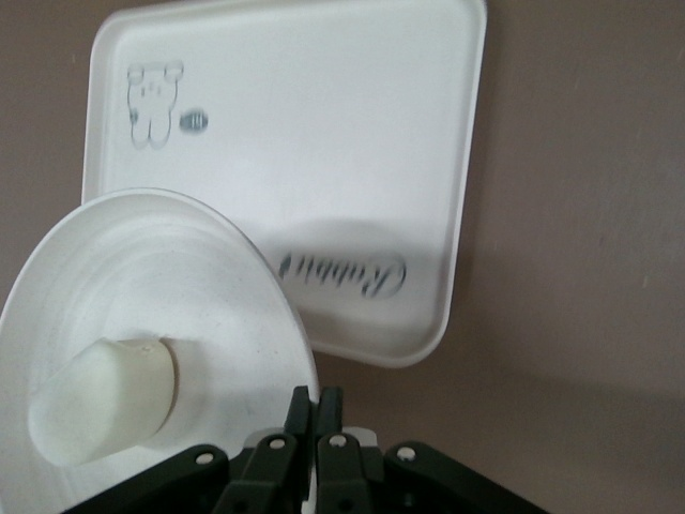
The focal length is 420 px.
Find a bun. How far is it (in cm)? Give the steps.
Location: (103, 401)
Opposite edges: (83, 350), (123, 450)
Size in pixels = √((123 − 83)² + (450 − 350)²) = 108 px
Physical size ≈ 4.6 cm
Depth = focal length × physical size / size in pixels = 420 × 4.6 / 108 = 17.9 cm
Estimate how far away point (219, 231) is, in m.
0.176
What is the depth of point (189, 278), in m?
0.190
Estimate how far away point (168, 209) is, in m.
0.183
